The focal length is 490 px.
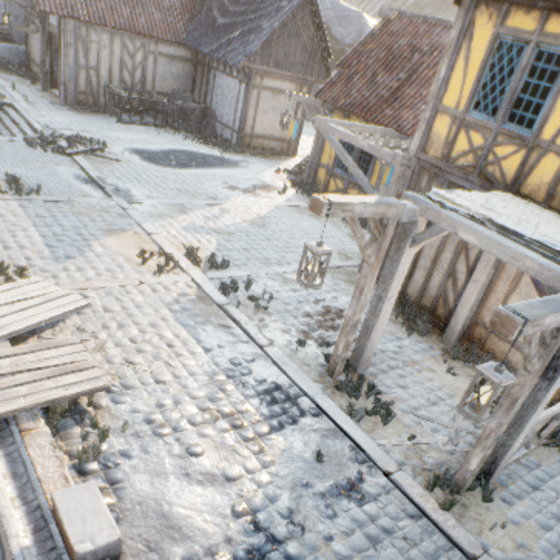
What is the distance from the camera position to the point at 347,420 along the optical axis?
7053mm

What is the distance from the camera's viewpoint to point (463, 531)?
5.58 metres

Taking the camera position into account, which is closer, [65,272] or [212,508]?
[212,508]

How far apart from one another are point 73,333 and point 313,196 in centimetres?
424

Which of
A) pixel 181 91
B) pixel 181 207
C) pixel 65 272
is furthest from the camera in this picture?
pixel 181 91

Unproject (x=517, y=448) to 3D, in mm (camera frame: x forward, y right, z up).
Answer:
(6898, 3530, -2503)

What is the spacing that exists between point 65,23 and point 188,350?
16919 mm

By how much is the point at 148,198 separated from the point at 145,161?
350 centimetres

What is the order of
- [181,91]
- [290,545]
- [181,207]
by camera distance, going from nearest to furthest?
[290,545], [181,207], [181,91]

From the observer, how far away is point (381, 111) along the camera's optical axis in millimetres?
15424

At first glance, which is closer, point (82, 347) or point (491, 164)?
point (82, 347)

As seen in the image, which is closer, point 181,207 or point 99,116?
point 181,207

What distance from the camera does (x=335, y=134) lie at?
1287cm

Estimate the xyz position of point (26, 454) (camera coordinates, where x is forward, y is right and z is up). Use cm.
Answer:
(526, -277, -193)

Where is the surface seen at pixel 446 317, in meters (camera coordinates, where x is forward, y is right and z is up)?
(10.49, 3.59, -0.85)

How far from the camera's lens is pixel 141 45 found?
21463 mm

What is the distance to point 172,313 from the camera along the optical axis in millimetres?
8755

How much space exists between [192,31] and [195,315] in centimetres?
1721

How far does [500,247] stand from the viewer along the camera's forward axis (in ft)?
20.4

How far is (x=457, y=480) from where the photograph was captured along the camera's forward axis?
20.3ft

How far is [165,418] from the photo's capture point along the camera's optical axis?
634cm

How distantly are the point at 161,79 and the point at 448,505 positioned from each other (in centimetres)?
2119

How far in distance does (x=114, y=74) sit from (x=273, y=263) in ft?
44.9
